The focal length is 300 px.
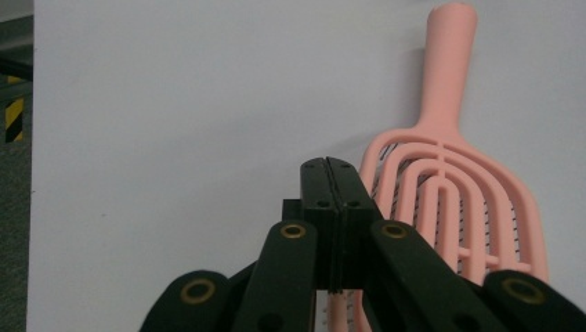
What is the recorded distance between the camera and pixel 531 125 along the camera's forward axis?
0.184 m

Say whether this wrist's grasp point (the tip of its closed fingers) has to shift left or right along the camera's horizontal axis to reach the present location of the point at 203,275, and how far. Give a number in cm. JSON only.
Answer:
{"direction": "left", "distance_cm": 2.8}

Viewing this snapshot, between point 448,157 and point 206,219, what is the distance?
0.118 meters

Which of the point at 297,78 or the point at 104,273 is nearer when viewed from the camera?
the point at 104,273

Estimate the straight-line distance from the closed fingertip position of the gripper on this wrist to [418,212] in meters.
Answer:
0.036

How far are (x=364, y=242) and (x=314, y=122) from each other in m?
0.122

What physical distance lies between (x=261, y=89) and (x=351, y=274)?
15.2cm

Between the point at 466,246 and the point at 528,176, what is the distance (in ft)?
0.345

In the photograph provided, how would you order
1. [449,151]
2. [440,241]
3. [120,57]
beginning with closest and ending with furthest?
[440,241], [449,151], [120,57]

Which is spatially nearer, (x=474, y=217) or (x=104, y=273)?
(x=474, y=217)

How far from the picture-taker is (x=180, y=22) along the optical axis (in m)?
0.238

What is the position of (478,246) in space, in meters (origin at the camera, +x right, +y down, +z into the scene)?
(0.058, 0.025, 0.094)

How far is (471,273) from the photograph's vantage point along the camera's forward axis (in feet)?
0.295

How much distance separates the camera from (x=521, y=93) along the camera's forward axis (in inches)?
7.77

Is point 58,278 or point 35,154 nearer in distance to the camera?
point 58,278

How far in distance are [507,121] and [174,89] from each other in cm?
21.5

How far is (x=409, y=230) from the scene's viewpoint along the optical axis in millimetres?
71

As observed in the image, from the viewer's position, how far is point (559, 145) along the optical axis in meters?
0.176

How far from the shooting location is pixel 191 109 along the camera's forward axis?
0.191 meters

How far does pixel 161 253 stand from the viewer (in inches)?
5.72

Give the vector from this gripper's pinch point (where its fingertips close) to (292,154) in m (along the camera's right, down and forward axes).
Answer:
(-0.010, -0.014, 0.061)

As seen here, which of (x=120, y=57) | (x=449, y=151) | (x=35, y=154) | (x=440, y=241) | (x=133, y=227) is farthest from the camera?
(x=120, y=57)

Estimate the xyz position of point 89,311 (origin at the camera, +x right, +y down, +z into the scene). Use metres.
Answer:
(-0.091, 0.065, 0.132)

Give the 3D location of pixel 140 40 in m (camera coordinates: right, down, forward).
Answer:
(-0.117, -0.095, 0.227)

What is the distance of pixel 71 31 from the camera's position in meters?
0.232

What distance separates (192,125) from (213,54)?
0.214 ft

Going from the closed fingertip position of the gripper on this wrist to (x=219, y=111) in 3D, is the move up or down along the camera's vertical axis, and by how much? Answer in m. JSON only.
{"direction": "up", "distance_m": 0.042}
